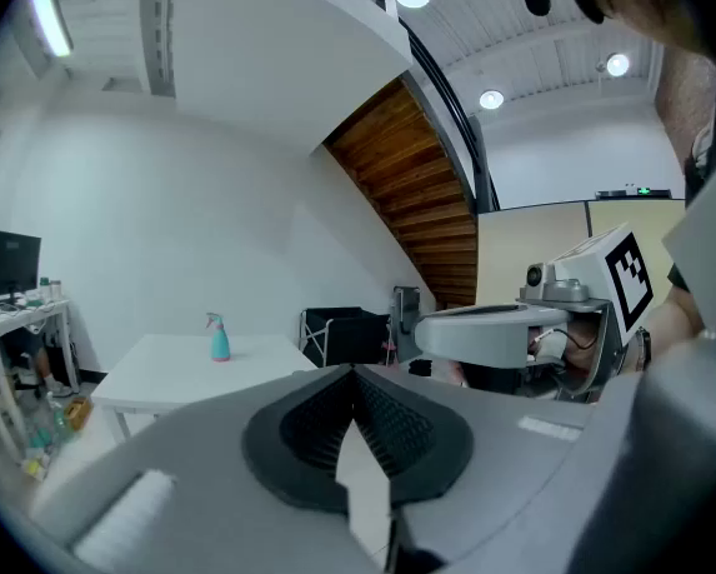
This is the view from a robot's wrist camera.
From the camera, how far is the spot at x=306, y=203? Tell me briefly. The spot at x=306, y=203 sits about 1.83 meters away.
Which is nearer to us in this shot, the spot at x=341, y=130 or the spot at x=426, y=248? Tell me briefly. The closer one is the spot at x=341, y=130.
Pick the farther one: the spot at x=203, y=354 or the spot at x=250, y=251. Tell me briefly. I'd go with the spot at x=250, y=251.
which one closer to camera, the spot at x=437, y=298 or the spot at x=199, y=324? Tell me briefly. The spot at x=199, y=324.
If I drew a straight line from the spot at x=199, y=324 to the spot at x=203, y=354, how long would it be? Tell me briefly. Looks like 0.91 meters.
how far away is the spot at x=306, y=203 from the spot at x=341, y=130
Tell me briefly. That's roughly 0.94 meters.
